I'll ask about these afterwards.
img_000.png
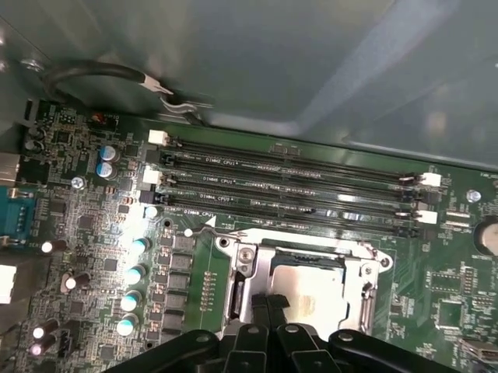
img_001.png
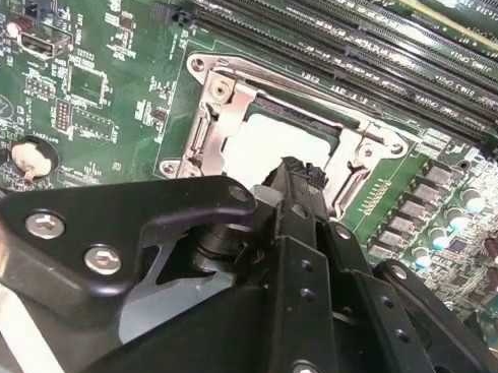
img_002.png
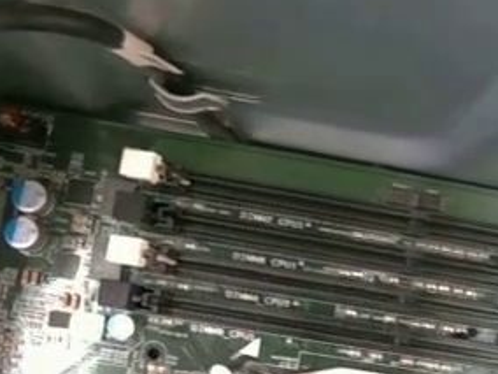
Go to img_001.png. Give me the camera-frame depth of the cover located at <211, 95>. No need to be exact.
17 centimetres
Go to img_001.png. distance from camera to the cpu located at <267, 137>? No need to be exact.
18 centimetres
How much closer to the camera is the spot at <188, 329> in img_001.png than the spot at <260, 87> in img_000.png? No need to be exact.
6 centimetres
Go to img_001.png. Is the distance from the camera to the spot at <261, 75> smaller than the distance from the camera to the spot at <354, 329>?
no
